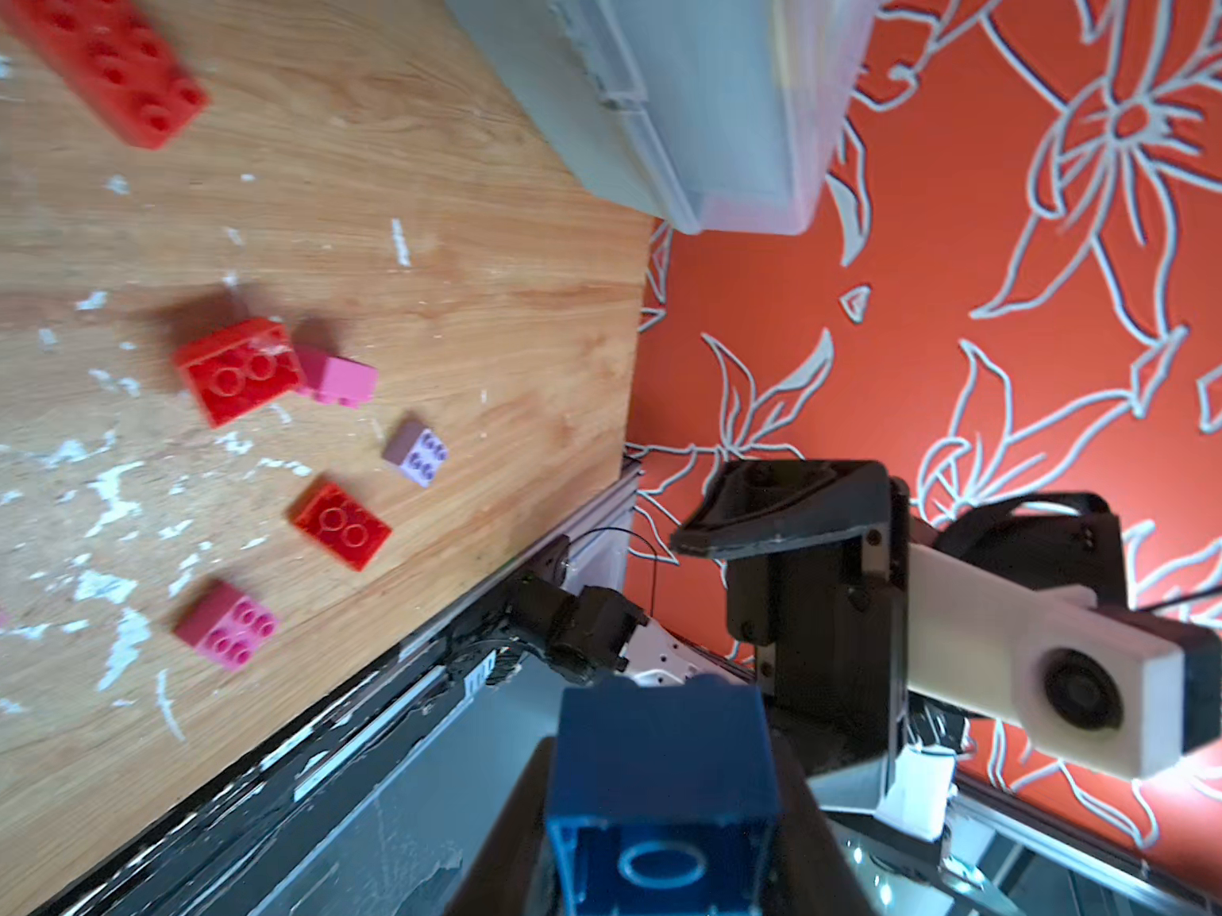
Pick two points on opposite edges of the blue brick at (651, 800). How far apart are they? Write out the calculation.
Actual span ≈ 3.2 cm
Edges: (547, 802), (778, 798)
Span in the image = √((778 - 547)² + (802 - 798)²) = 231 px
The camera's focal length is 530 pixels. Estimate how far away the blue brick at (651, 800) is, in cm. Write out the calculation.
Distance from the camera = focal length · actual span / span in the image = 530 · 3.2 / 231 = 7.3 cm
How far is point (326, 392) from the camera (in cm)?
28.8
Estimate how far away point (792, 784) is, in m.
0.08
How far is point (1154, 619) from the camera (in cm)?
17.3
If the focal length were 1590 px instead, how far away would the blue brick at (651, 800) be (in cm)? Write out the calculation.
Distance from the camera = focal length · actual span / span in the image = 1590 · 3.2 / 231 = 22.0 cm
